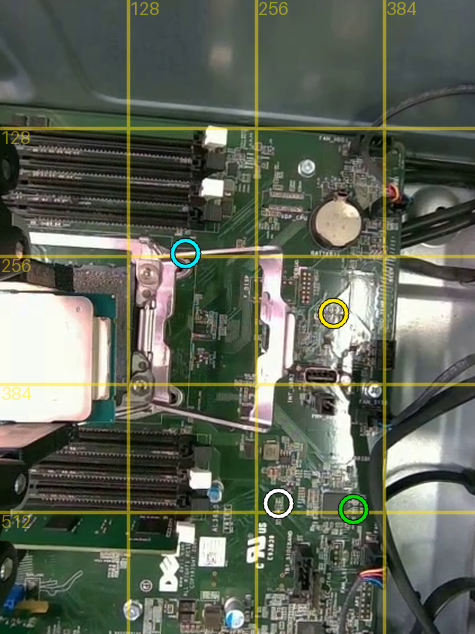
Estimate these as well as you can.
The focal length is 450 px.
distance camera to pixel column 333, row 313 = 20 centimetres
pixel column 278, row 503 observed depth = 19 centimetres
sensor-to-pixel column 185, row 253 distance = 18 centimetres
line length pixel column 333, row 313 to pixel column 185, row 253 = 7 centimetres
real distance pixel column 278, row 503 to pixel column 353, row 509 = 3 centimetres
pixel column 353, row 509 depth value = 19 centimetres
